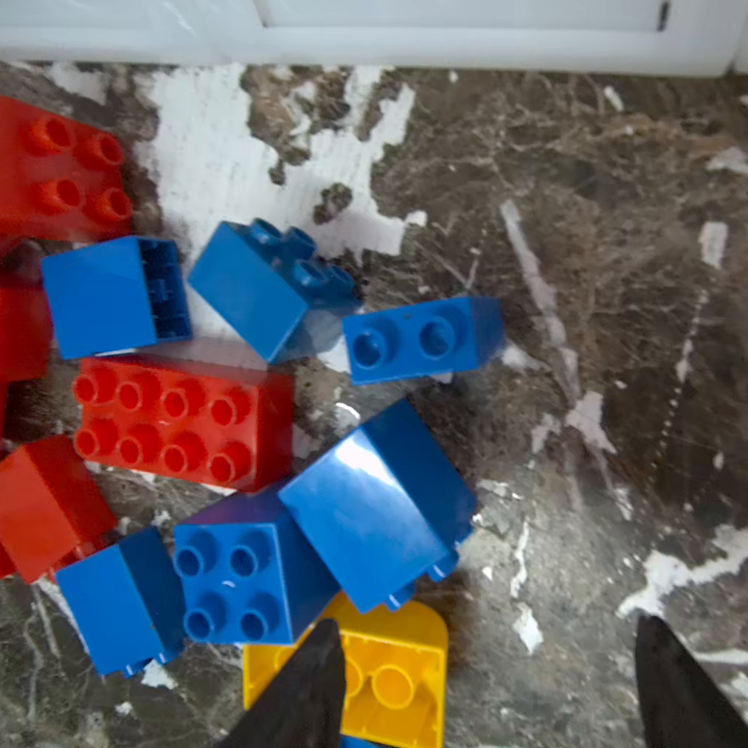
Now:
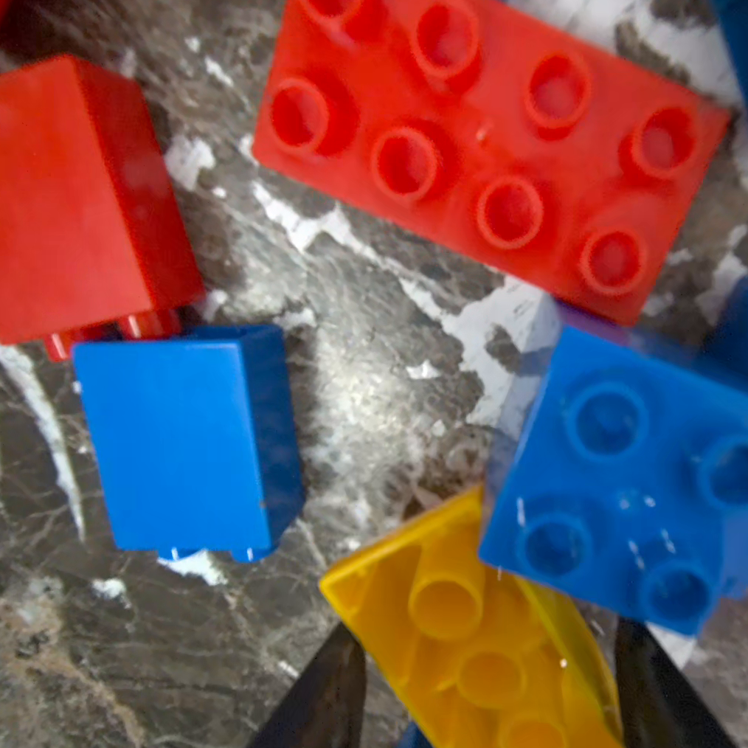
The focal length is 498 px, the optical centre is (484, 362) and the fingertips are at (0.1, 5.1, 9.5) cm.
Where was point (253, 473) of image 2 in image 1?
[143, 609]
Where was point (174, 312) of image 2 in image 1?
[101, 537]
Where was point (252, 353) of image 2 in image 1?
[129, 546]
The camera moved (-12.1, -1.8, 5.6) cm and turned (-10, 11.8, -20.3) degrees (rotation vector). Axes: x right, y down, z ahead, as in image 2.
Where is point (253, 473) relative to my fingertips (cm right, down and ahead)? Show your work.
Same point in image 1: (143, 609)
Lens distortion: small
Without the rotation = (143, 609) rotated by (10, -11.8, 20.3) degrees = (-73, 380)
Disparity in x = -73 − 253 = -326 px
Pixels from centre = -73 − 484 = -557 px
Depth = (focal length × move right − pixels from centre × move ahead) / disparity = (498 × (-12.1) − (-557) × 5.6) / (-326) = (-6025.8 − (-3119.2)) / (-326) = -2906.6 / (-326) = 8.9 cm
Right of the camera = (x − centre x) × depth / focal length = (253 − 484) × 8.9 / 498 = -4.1 cm
Down from the camera = (y − centre y) × depth / focal length = (473 − 362) × 8.9 / 498 = 2.0 cm
Offset = (right, down, depth) − fingertips = (-4.1, 2.0, 8.9) − (0.1, 5.1, 9.5) = (-4.2, -3.1, -0.6) cm
Between the fingers? no
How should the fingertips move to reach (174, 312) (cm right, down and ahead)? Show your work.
Same point in image 1: (101, 537)
Lens distortion: small
Without the rotation = (101, 537) rotated by (10, -11.8, 20.3) degrees = (-114, 284)
Disparity in x = -114 − 174 = -288 px
Pixels from centre = -114 − 484 = -598 px
Depth = (focal length × move right − pixels from centre × move ahead) / disparity = (498 × (-12.1) − (-598) × 5.6) / (-288) = (-6025.8 − (-3348.8)) / (-288) = -2677 / (-288) = 9.3 cm
Right of the camera = (x − centre x) × depth / focal length = (174 − 484) × 9.3 / 498 = -5.8 cm
Down from the camera = (y − centre y) × depth / focal length = (312 − 362) × 9.3 / 498 = -0.9 cm
Offset = (right, down, depth) − fingertips = (-5.8, -0.9, 9.3) − (0.1, 5.1, 9.5) = (-5.9, -6.0, -0.2) cm
Between the fingers? no
